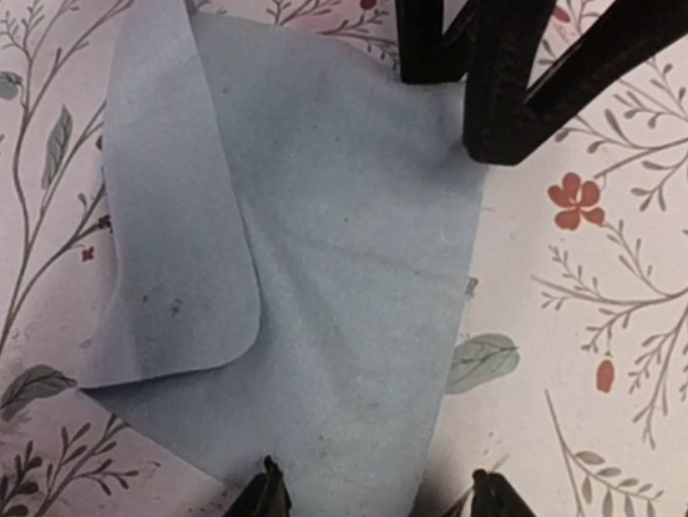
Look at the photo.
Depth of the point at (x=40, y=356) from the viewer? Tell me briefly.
About 11.3 centimetres from the camera.
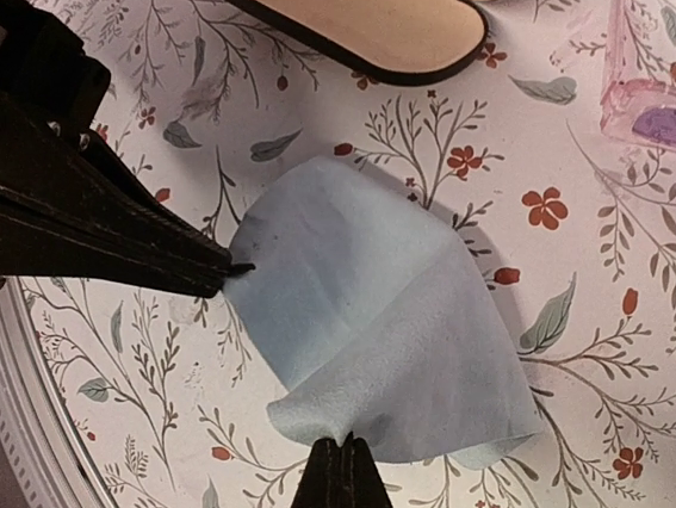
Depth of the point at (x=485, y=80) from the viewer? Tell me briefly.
About 14.8 centimetres from the camera.
